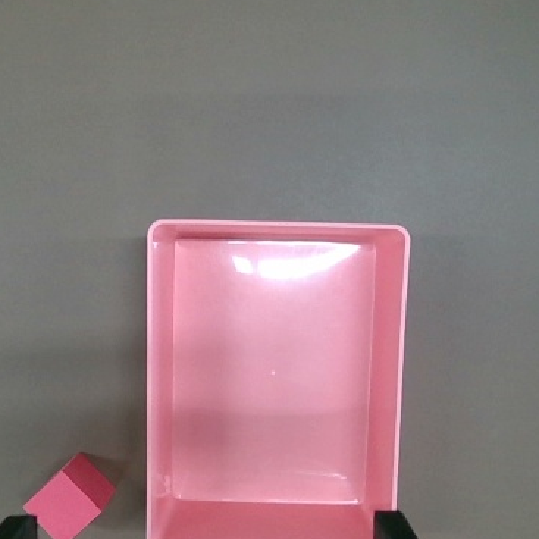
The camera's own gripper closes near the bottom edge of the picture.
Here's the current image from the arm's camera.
[request] if the hand moves 30cm straight ahead, does it still fall short of the pink bin seen at column 276, row 538
Reply YES or NO.
[reply] YES
[request] The pink bin seen at column 276, row 538: lateral and vertical shift needed to align the TCP in cm? Positive means left and down.
[reply] (-4.8, +21.3)
